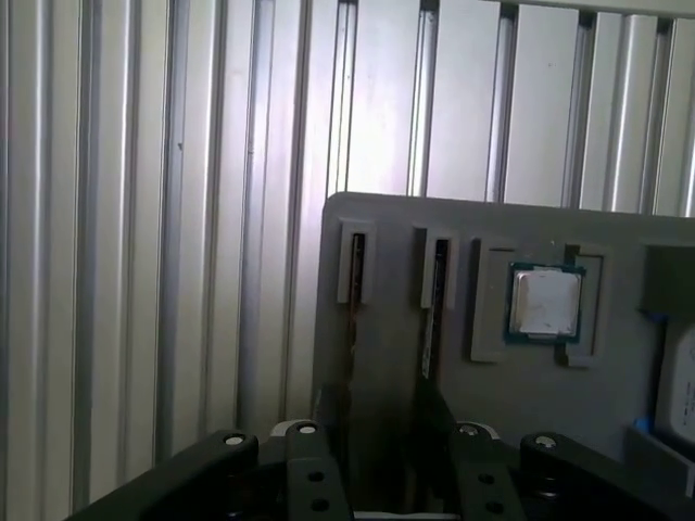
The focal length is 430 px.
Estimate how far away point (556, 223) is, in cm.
20.4
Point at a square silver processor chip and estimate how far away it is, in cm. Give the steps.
Position in the image: (546, 293)
Opposite edges: (542, 337), (548, 268)
Size in pixels = √((548 − 542)² + (337 − 268)²) = 69 px
Real size ≈ 3.2 cm
Depth = focal length × real size / size in pixels = 430 × 3.2 / 69 = 19.9 cm
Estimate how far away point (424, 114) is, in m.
0.207
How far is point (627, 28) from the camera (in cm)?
20.9
